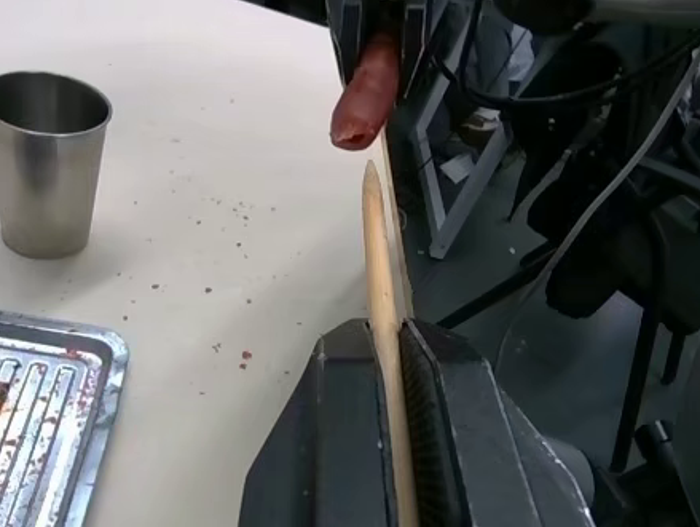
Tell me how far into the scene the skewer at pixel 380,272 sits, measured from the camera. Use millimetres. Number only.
113
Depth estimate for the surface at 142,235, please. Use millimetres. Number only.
387
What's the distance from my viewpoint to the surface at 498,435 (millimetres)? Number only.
67
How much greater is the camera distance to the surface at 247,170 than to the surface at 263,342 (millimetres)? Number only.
126
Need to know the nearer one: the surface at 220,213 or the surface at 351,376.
surface at 351,376
